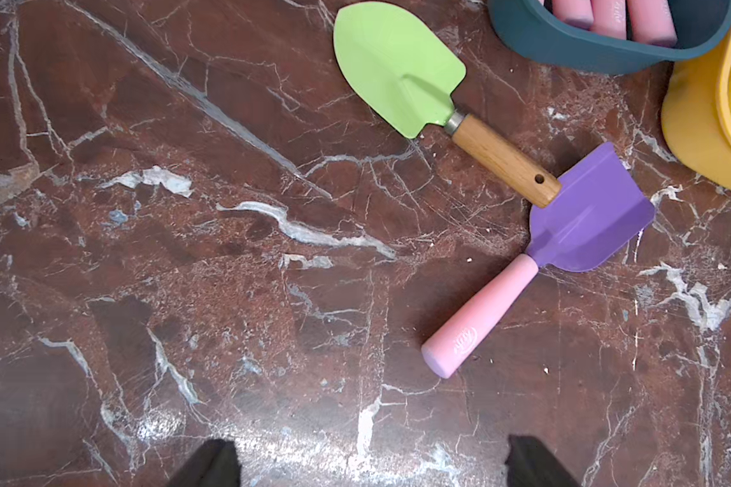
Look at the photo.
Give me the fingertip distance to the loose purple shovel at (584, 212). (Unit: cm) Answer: I estimate 28.5 cm.
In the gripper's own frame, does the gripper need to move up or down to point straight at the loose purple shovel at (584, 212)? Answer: You'd move down.
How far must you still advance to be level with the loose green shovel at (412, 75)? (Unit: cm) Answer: About 26.1 cm.
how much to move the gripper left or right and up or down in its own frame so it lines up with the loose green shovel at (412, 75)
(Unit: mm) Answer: You'd move 32 mm to the right and 34 mm up.
